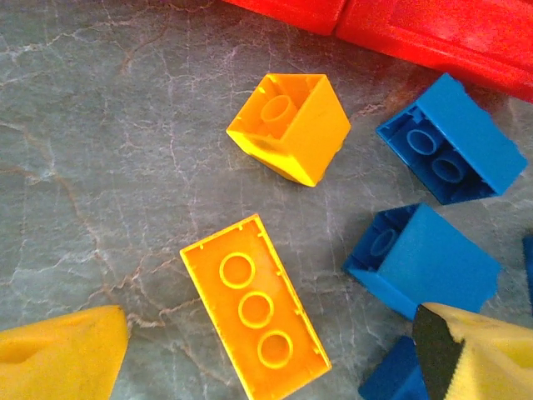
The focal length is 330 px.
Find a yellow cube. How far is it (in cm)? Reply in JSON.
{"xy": [290, 126], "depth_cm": 11.2}
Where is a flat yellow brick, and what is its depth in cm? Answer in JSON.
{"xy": [254, 317], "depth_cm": 12.0}
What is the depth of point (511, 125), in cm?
16.4
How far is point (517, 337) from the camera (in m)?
0.07
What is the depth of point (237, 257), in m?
0.12
